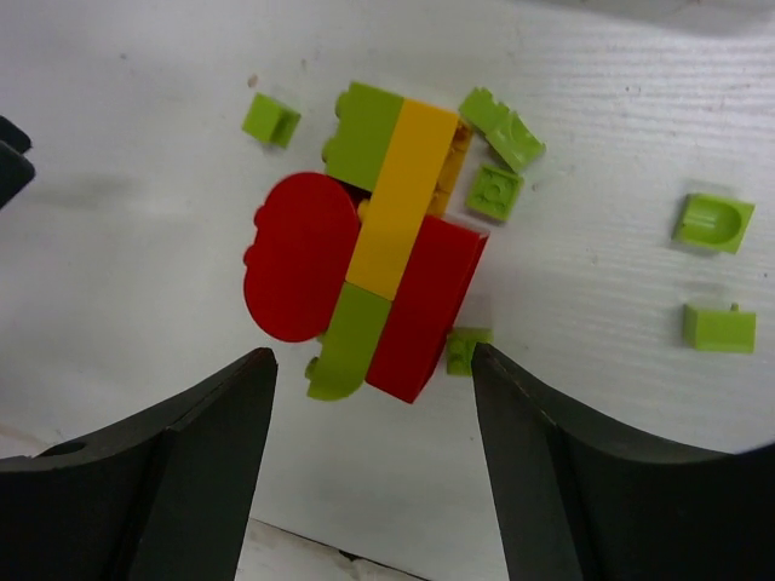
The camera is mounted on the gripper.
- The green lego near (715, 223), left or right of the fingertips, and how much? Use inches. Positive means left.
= -4
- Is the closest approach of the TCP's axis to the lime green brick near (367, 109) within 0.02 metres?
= no
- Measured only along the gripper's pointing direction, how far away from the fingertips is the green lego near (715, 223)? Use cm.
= 3
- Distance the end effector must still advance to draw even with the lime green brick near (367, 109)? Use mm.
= 64
